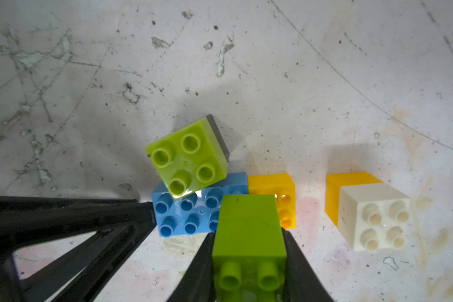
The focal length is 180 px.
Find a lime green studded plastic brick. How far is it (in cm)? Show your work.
Pixel: (249, 255)
Edges: (213, 248), (285, 248)
Size in the image = 285 - 213 = 72 px
Real size ≈ 3.2 cm
Depth = focal length * real size / size in the image = 180 * 3.2 / 72 = 8.0 cm
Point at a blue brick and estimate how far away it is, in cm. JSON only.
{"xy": [186, 216], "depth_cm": 11.6}
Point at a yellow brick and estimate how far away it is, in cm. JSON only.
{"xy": [277, 184], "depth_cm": 12.3}
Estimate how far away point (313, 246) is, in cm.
15.3
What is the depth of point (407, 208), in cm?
10.2
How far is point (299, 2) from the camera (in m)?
0.113
